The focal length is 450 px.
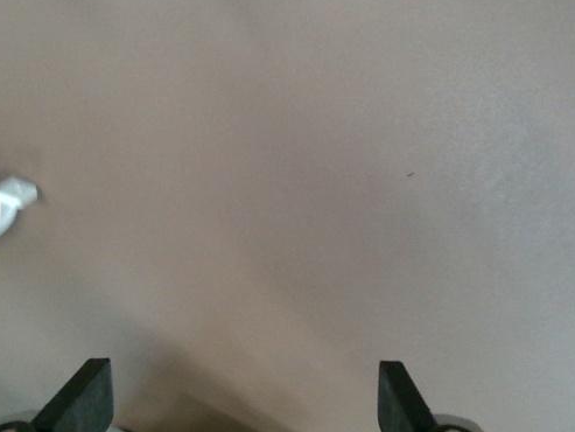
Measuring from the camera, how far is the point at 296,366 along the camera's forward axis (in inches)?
17.89

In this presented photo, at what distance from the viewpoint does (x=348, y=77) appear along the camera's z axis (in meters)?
0.303

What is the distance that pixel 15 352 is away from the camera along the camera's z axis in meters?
0.499

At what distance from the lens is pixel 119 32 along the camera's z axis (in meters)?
0.304

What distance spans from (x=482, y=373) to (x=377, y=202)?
21.0 cm

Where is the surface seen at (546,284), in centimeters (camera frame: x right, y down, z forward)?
(20.8, 5.5, 36.9)

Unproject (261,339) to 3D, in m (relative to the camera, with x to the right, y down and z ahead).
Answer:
(-0.025, 0.120, 0.441)

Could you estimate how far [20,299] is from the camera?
0.453 metres

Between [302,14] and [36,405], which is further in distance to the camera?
[36,405]

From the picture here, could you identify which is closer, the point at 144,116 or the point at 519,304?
the point at 144,116

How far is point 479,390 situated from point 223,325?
0.256 m

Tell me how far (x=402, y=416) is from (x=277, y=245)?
0.265 m

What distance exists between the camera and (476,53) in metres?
0.286

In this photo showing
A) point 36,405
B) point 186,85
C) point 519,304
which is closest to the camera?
point 186,85

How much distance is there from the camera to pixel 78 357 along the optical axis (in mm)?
490

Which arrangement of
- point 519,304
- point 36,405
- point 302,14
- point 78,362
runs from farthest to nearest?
point 36,405
point 78,362
point 519,304
point 302,14

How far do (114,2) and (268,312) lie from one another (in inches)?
11.06

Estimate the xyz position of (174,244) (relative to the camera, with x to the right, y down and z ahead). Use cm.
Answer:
(-9.9, 2.5, 39.3)

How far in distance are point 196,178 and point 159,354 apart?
21.8 centimetres

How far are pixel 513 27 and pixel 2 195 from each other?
1.290 feet

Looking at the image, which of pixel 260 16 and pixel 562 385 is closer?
pixel 260 16

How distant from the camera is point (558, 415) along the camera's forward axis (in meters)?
0.443

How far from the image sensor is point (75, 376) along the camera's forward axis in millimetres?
132
